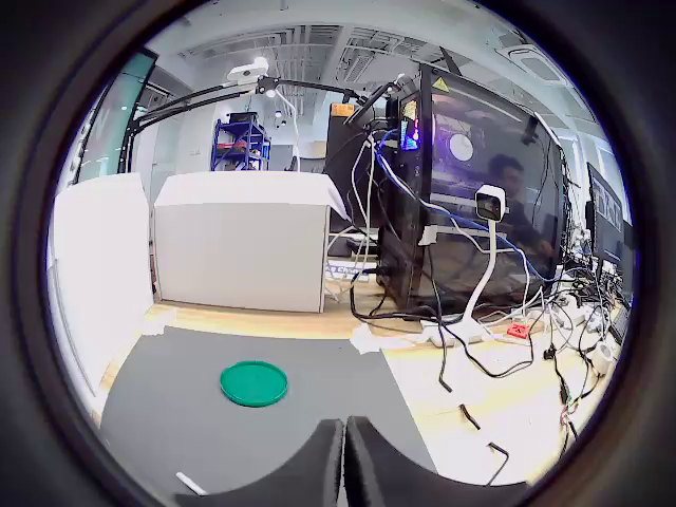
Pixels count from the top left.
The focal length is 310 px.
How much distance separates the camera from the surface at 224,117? 416.4 cm
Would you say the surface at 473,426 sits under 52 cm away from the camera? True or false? true
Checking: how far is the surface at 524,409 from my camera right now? 24.2 cm
